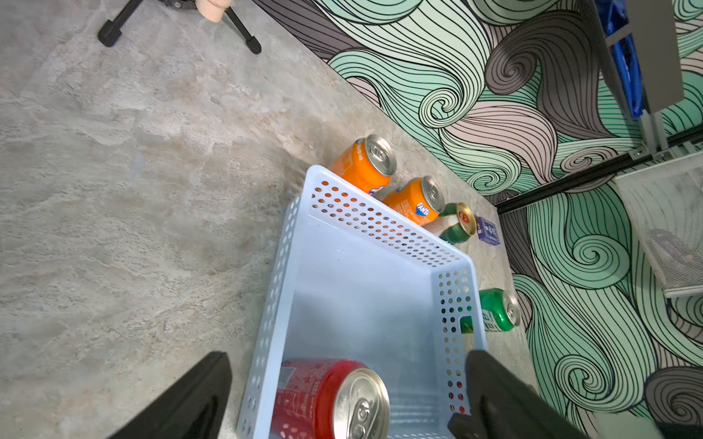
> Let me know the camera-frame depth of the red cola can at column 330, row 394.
6.8 in.
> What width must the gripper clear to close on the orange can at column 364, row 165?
2.4 in.
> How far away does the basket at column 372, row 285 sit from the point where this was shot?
14.7 in.
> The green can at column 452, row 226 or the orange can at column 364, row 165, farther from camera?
The green can.
